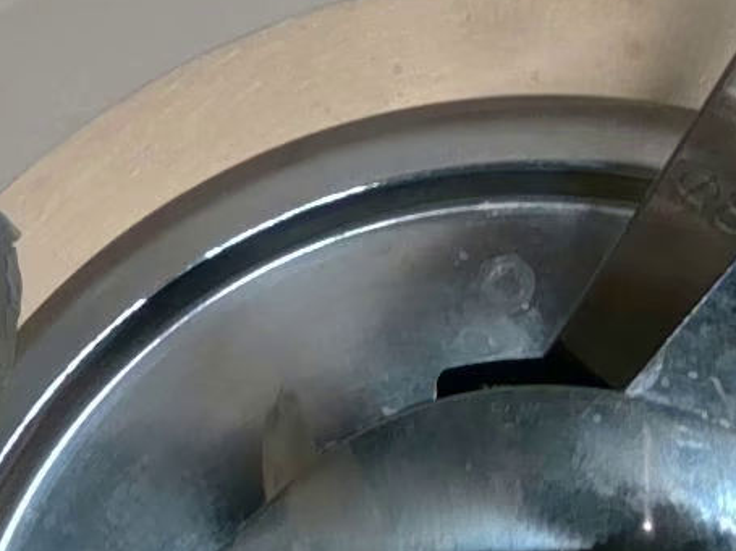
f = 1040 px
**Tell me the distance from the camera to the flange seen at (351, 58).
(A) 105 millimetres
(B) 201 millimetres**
B

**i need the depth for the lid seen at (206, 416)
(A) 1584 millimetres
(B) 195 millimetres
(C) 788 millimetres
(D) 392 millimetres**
B

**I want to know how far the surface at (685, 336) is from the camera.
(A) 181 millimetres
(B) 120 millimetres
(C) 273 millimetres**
A

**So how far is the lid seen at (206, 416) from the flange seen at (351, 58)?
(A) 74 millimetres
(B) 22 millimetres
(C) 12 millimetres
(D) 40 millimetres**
A

